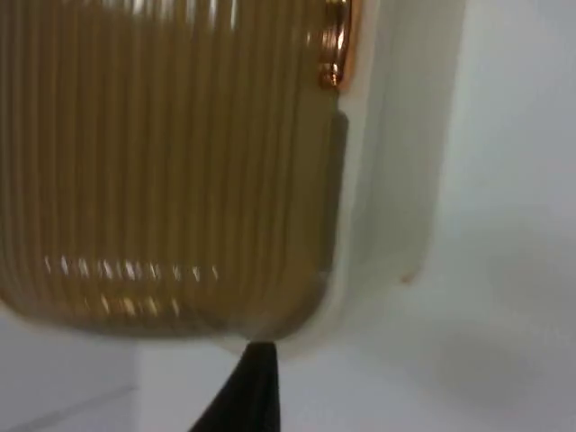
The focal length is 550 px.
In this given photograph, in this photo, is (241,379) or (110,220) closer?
(241,379)

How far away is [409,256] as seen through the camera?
1.204ft

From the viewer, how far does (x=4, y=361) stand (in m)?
0.516

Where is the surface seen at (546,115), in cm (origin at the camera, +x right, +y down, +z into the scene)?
(15.0, -6.5, 32.8)

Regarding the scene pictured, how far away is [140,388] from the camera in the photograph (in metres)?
0.655

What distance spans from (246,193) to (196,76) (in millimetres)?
59

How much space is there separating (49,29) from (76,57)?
0.018 meters

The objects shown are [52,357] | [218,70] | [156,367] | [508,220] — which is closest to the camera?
[218,70]

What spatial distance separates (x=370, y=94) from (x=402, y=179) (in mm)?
81

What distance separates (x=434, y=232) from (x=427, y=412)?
0.427ft

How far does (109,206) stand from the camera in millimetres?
272

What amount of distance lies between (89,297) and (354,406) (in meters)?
0.246

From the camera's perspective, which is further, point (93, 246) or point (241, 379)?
point (93, 246)

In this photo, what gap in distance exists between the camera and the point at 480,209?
1.178 feet

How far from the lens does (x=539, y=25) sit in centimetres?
32.7

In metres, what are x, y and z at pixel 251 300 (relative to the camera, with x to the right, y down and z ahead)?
(-0.021, 0.039, 0.288)

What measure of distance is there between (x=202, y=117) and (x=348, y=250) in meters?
0.096

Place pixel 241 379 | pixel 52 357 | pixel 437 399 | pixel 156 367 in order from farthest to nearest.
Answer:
1. pixel 156 367
2. pixel 52 357
3. pixel 437 399
4. pixel 241 379

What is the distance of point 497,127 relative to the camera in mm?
348

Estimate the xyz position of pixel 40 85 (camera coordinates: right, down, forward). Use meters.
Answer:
(-0.118, -0.066, 0.263)

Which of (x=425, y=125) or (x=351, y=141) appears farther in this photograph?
(x=425, y=125)

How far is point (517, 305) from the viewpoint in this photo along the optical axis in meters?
0.347

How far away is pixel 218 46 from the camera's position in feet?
0.839
